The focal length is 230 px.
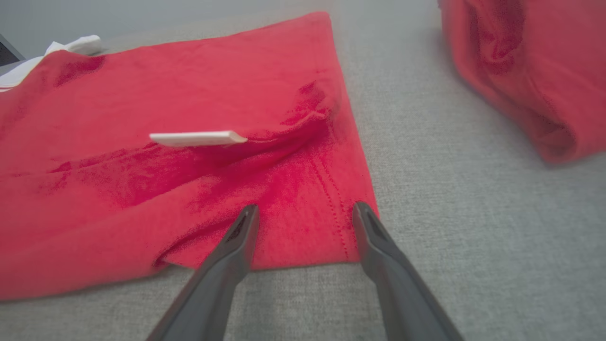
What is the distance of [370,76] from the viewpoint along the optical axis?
168mm

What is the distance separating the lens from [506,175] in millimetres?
115

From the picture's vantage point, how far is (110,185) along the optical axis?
12.3 centimetres

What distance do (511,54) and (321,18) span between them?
0.151 meters

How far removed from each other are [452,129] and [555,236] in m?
0.071

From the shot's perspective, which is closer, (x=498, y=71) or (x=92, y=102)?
(x=498, y=71)

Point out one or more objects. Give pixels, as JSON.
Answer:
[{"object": "white label", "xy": [196, 138]}]

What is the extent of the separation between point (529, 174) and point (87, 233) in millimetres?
214

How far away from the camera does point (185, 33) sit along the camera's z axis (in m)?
0.258

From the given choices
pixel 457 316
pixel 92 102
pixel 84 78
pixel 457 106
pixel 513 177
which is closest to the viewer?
pixel 457 316

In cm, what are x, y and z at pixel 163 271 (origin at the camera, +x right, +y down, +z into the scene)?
(-6.5, 3.8, 10.7)

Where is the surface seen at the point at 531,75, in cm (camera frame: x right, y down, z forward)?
(11.0, -5.6, 10.7)

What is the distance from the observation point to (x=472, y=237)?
102mm

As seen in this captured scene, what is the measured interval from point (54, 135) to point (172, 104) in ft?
0.291

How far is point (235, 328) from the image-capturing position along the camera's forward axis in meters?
0.093

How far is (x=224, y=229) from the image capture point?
0.355ft

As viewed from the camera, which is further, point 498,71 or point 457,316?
point 498,71

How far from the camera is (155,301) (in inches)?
3.99
